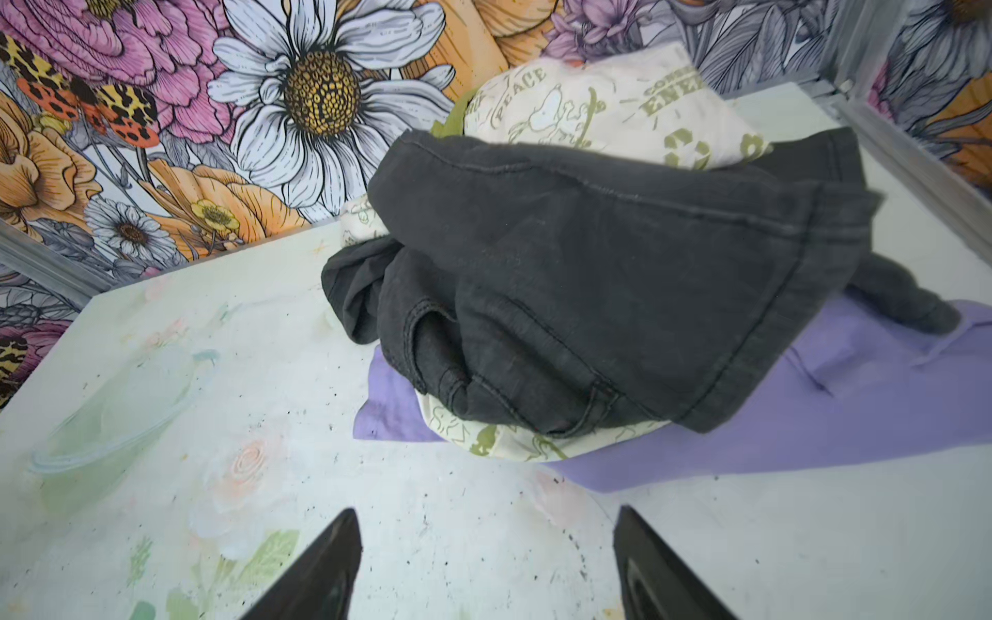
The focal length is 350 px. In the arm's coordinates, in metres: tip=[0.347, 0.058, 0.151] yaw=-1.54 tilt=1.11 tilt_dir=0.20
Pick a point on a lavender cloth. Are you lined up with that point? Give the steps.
Lavender cloth: at (873, 390)
Going straight down, the gripper lands at: (560, 563)
Error right in the picture ≈ 0.167 m
Error up in the picture ≈ 0.063 m
Picture right, in the arm's axes = (cos(yaw), sin(yaw)) = (cos(-1.54), sin(-1.54)) = (0.031, -1.000)
Picture up, in the arm's axes = (-sin(yaw), cos(yaw)) = (1.000, 0.031)
Move = error right * picture right + error up * picture up = 0.167 * (0.031, -1.000) + 0.063 * (1.000, 0.031) = (0.068, -0.165) m
New position = tip + move = (0.347, 0.058) + (0.068, -0.165) = (0.415, -0.107) m
Distance to move = sqrt(0.068^2 + (-0.165)^2) = 0.178 m
Lined up (within 0.02 m)? 0.178 >= 0.02, so no
